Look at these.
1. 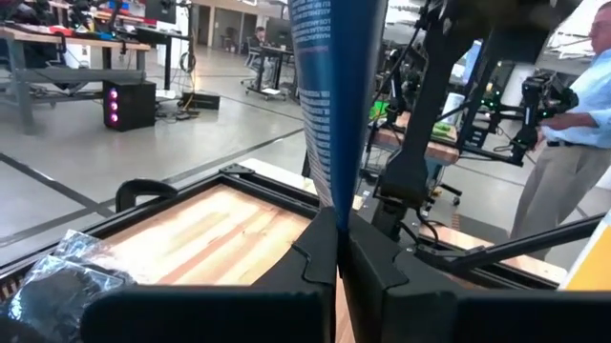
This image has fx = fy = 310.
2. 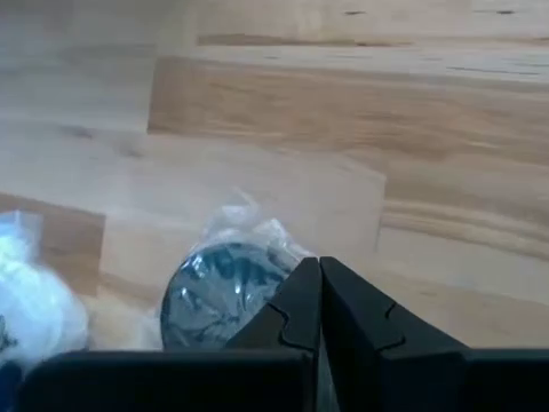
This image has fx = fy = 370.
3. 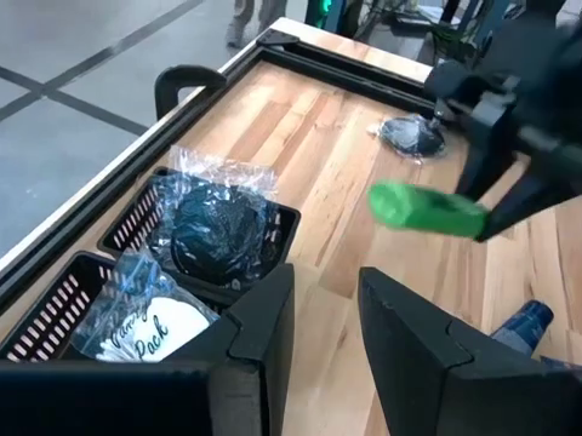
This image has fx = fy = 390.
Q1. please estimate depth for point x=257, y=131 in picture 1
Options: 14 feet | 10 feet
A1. 14 feet

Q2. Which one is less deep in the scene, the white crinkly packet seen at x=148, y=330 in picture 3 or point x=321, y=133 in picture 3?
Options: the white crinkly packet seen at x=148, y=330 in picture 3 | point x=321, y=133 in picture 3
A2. the white crinkly packet seen at x=148, y=330 in picture 3

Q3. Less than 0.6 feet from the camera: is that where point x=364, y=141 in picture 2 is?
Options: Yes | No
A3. Yes

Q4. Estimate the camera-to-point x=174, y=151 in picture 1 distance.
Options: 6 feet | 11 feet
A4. 11 feet

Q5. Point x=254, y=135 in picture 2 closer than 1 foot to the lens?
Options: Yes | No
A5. Yes

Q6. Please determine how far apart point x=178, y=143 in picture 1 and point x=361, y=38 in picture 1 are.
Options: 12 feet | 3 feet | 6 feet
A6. 12 feet

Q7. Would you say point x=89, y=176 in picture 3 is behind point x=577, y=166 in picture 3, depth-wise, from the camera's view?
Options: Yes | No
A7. Yes

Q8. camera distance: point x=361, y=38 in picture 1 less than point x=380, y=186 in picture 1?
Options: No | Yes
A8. Yes

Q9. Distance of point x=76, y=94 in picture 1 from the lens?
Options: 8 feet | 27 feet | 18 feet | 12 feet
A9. 12 feet

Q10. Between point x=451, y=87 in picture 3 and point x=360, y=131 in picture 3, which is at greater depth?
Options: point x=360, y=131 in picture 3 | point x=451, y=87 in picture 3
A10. point x=360, y=131 in picture 3

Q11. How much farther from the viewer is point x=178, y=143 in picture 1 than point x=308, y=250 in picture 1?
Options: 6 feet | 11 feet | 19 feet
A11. 11 feet

